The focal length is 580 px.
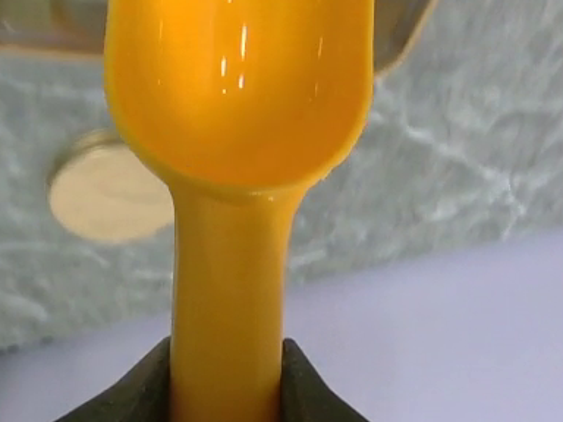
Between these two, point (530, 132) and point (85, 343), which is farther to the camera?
point (85, 343)

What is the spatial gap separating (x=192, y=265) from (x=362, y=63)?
4.8 centimetres

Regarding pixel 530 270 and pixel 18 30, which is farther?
pixel 530 270

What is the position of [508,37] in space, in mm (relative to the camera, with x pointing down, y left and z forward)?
(-102, -133, 356)

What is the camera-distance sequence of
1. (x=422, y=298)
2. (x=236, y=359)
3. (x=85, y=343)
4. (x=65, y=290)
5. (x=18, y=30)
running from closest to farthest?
1. (x=236, y=359)
2. (x=18, y=30)
3. (x=65, y=290)
4. (x=85, y=343)
5. (x=422, y=298)

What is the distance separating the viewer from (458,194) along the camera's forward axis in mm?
476

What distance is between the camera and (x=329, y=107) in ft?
0.349

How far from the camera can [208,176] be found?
0.102 metres

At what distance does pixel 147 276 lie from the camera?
0.440m

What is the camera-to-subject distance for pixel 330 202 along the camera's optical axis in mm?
435

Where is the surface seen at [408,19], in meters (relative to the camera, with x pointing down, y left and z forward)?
(-0.079, -0.052, 0.250)

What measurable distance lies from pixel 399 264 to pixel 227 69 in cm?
46.5

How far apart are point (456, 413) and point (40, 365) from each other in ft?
1.178

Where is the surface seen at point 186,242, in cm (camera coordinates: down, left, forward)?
(0.6, 1.7, 10.4)

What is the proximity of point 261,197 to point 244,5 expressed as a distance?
35mm

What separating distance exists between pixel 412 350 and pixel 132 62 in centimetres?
45.1

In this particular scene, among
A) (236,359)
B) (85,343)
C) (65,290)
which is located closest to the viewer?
(236,359)

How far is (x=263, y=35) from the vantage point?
10.6 centimetres

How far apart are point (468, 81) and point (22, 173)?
276 mm

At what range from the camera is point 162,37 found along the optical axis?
4.09 inches

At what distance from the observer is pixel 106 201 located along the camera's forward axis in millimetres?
345

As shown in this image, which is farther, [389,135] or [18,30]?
[389,135]

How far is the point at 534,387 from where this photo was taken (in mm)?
486
